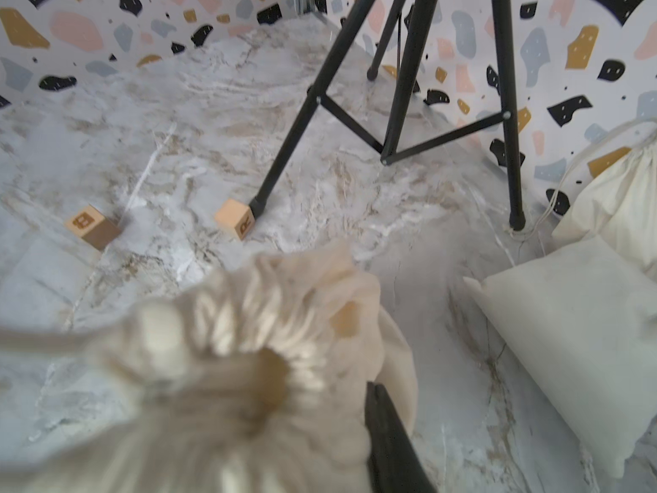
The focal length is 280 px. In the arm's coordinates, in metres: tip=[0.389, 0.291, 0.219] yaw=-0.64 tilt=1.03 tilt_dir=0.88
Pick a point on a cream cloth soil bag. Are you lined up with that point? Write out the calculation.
Cream cloth soil bag: at (599, 312)
Going straight down, the gripper lands at: (354, 399)
Error right in the picture ≈ 0.209 m
Error up in the picture ≈ 0.069 m
Picture right, in the arm's axes = (cos(yaw), sin(yaw)) = (cos(-0.64), sin(-0.64)) = (0.802, -0.597)
Picture up, in the arm's axes = (-sin(yaw), cos(yaw)) = (0.597, 0.802)
Move = error right × picture right + error up × picture up = 0.209 × (0.802, -0.597) + 0.069 × (0.597, 0.802) = (0.209, -0.069) m
New position = tip + move = (0.389, 0.291) + (0.209, -0.069) = (0.598, 0.222) m
Length of the move = √(0.209² + (-0.069)²) = 0.220 m
Lined up (within 0.02 m)? 0.220 ≥ 0.02, so no
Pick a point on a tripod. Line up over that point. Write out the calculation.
Tripod: at (424, 5)
Going straight down, the gripper lands at: (354, 399)
Error right in the picture ≈ 0.057 m
Error up in the picture ≈ 0.270 m
Picture right, in the arm's axes = (cos(yaw), sin(yaw)) = (cos(-0.64), sin(-0.64)) = (0.802, -0.597)
Picture up, in the arm's axes = (-sin(yaw), cos(yaw)) = (0.597, 0.802)
Move = error right × picture right + error up × picture up = 0.057 × (0.802, -0.597) + 0.270 × (0.597, 0.802) = (0.207, 0.183) m
New position = tip + move = (0.389, 0.291) + (0.207, 0.183) = (0.596, 0.474) m
Length of the move = √(0.207² + 0.183²) = 0.276 m
Lined up before the move (within 0.02 m)? 0.276 ≥ 0.02, so no
